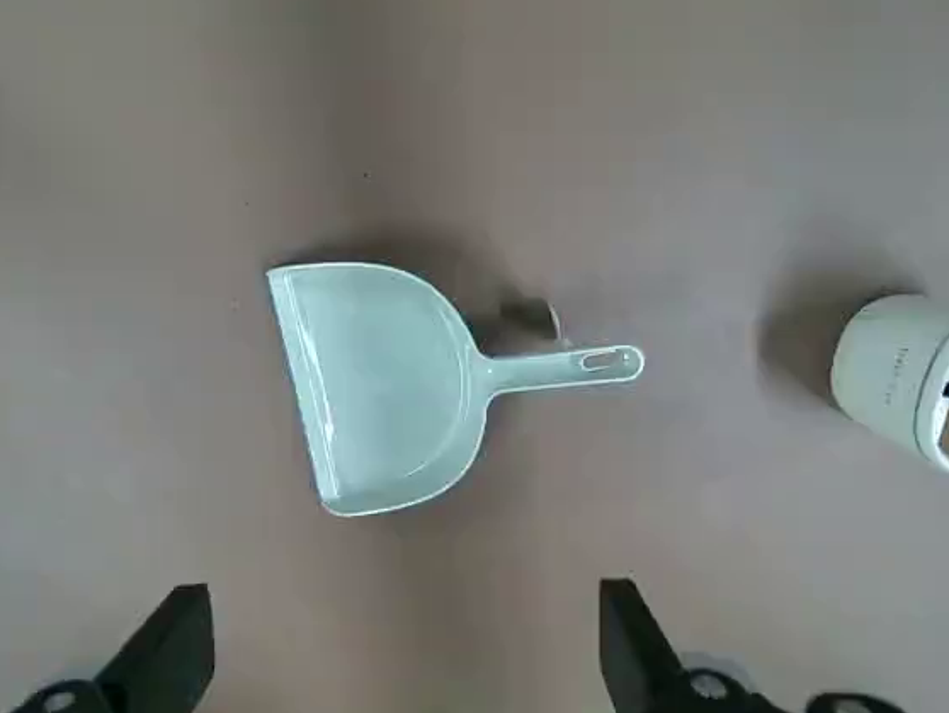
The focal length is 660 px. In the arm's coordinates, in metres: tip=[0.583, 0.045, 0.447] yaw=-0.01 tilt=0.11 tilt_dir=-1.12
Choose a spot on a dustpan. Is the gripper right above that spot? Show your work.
Dustpan: pixel (395, 382)
Where the gripper would land: (415, 313)
Offset right in the picture ≈ -0.020 m
Offset up in the picture ≈ -0.062 m
Picture right, in the arm's axes = (cos(yaw), sin(yaw)) = (cos(-0.01), sin(-0.01)) = (1.000, -0.010)
Picture up, in the arm's axes = (-sin(yaw), cos(yaw)) = (0.010, 1.000)
Move = offset right * picture right + offset up * picture up = -0.020 * (1.000, -0.010) + (-0.062) * (0.010, 1.000) = (-0.021, -0.062) m
Goal = tip + move = (0.583, 0.045) + (-0.021, -0.062) = (0.562, -0.017) m
Distance to move = sqrt((-0.021)^2 + (-0.062)^2) = 0.065 m
Lined up (within 0.02 m)? 0.065 >= 0.02, so no
